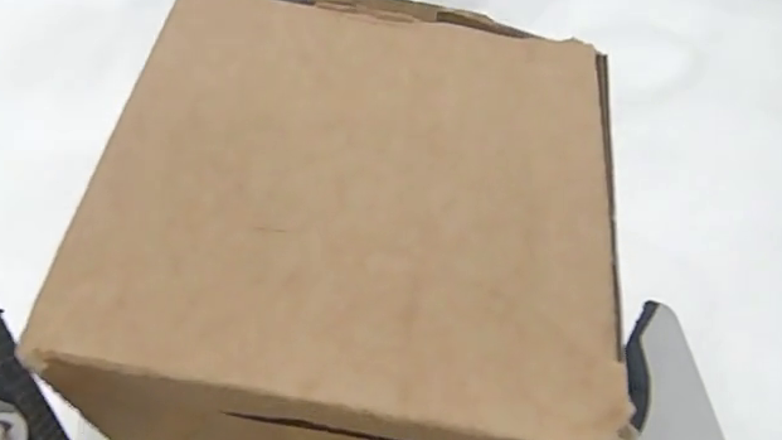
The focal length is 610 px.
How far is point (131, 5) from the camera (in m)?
0.24
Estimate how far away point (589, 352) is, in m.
0.08
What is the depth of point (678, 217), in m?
0.19
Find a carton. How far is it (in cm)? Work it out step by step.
Position in the image: (335, 272)
Edge pixels: (80, 205), (618, 305)
Span in the image = √((618 - 80)² + (305 - 205)²) = 547 px
True span ≈ 8.0 cm
Distance from the camera = focal length · true span / span in the image = 610 · 8.0 / 547 = 8.9 cm
